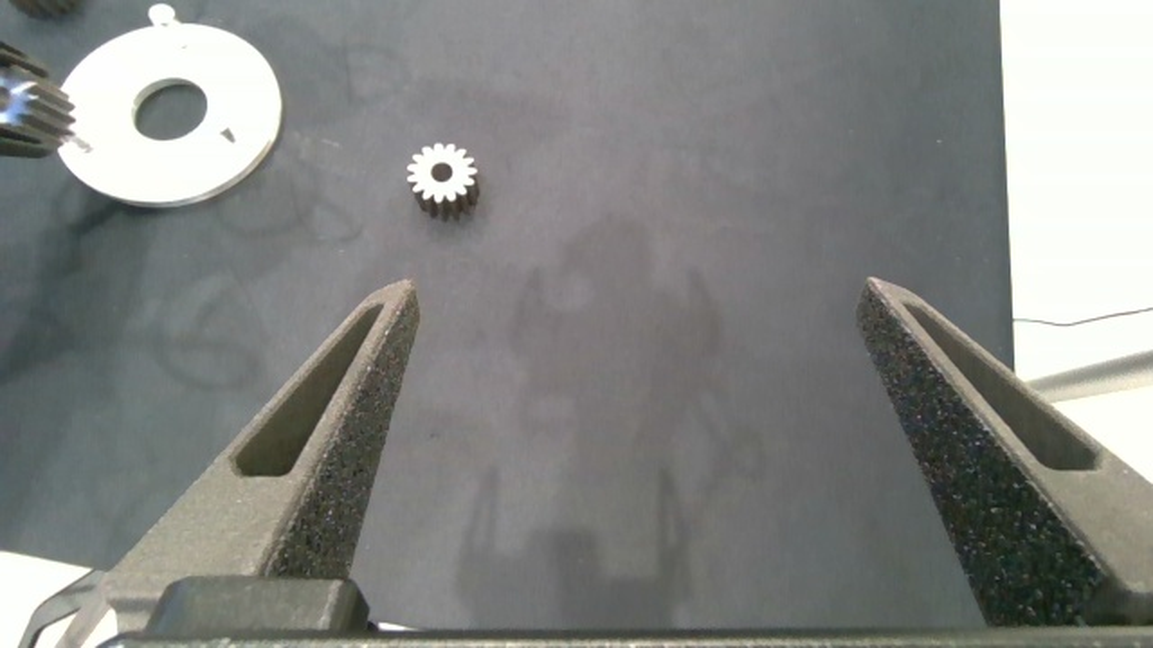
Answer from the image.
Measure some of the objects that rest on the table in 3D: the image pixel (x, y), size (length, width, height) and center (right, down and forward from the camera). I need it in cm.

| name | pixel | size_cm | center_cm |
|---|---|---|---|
| small metal gear | [444, 180] | [4.1, 4.1, 2.5] | [-8.5, -9.1, 38.2] |

